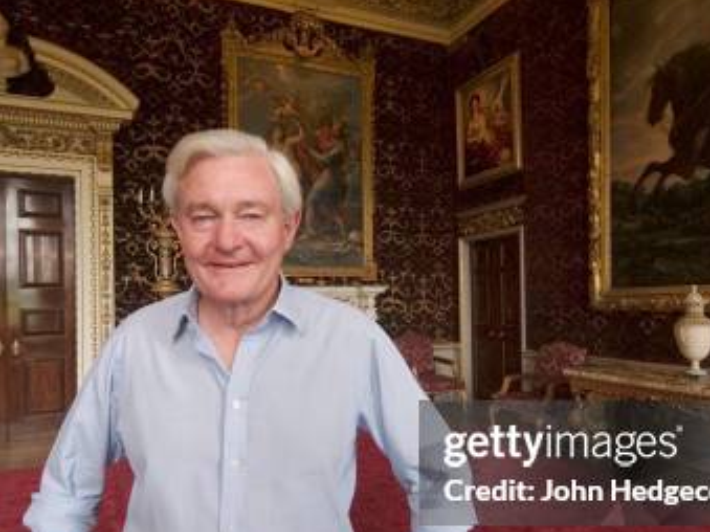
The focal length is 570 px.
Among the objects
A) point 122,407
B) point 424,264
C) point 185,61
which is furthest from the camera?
point 424,264

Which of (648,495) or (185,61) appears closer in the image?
(648,495)

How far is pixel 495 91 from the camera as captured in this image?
773 cm

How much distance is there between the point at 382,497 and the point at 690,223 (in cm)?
351

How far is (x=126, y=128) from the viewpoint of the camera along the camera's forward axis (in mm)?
6565

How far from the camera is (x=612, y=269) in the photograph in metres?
5.92

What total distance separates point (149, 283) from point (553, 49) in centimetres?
533

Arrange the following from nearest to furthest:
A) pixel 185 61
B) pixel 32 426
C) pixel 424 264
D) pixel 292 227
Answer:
pixel 292 227, pixel 32 426, pixel 185 61, pixel 424 264

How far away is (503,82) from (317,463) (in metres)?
7.28

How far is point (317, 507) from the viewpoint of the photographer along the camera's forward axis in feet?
3.45

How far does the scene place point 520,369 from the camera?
7334 mm

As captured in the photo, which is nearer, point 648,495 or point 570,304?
point 648,495

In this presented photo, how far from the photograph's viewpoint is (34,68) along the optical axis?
602 cm

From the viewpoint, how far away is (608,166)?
6014 mm

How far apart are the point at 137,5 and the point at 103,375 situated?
22.3ft

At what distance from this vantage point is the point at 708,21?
5.20 m

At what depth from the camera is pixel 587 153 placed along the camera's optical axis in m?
6.36

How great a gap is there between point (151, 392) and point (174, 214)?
38 centimetres

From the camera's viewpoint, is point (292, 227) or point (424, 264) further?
point (424, 264)

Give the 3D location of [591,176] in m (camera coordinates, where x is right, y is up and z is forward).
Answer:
(2.36, 0.87, 6.15)

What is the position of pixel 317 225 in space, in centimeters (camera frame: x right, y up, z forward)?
(-53, 51, 759)

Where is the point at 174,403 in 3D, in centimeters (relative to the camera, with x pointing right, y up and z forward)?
(-34, -26, 103)

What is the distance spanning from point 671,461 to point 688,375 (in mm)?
953
